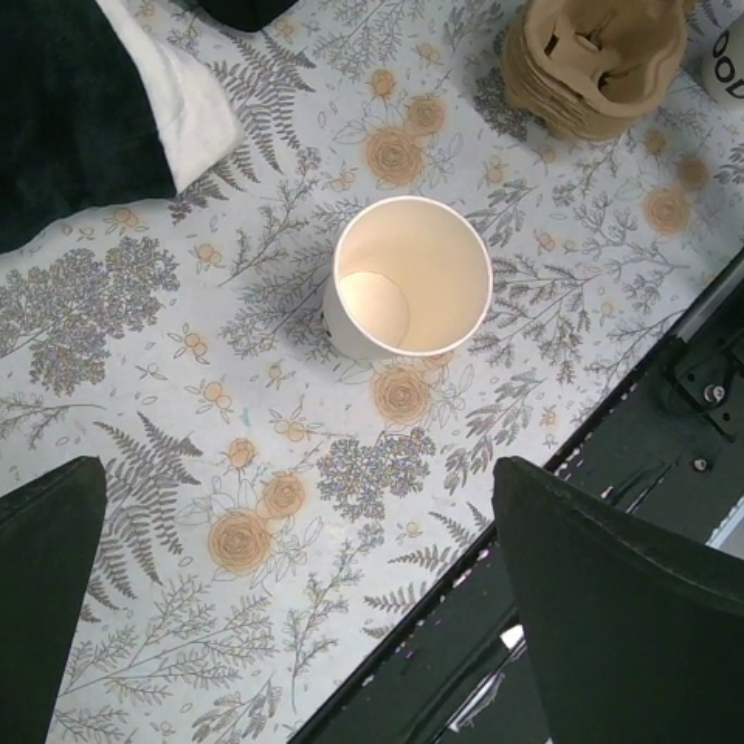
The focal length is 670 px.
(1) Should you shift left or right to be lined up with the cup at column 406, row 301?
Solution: Right.
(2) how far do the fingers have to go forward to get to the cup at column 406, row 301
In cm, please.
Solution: 25.7 cm.
